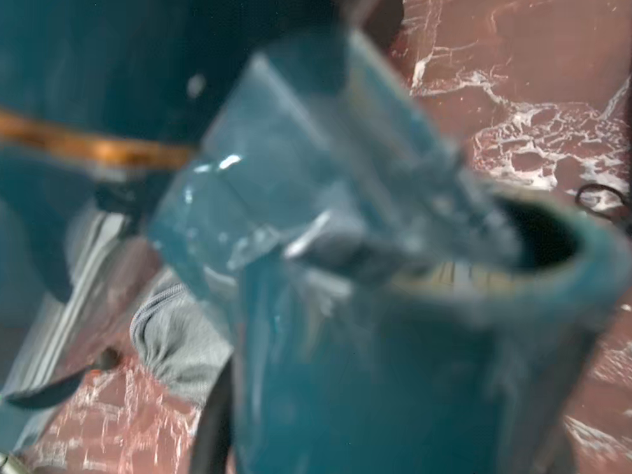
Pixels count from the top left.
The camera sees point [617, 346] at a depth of 33.1 cm.
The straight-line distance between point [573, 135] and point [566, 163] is 2.7 cm.
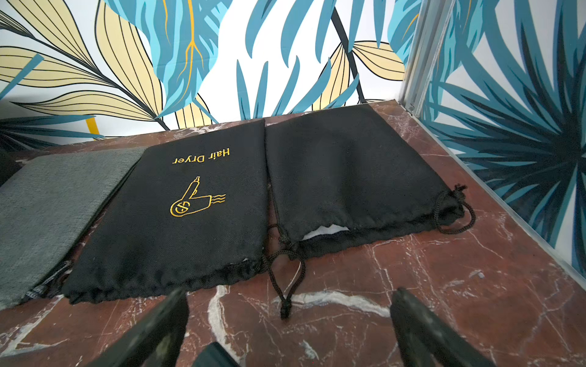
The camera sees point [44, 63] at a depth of 36.7 cm.
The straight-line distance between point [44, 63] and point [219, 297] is 50.7 cm.
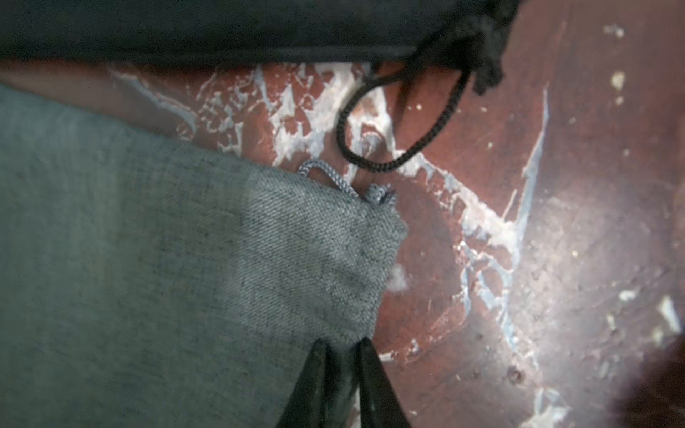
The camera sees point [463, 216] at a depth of 9.0 cm.
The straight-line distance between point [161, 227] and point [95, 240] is 3.6 cm.
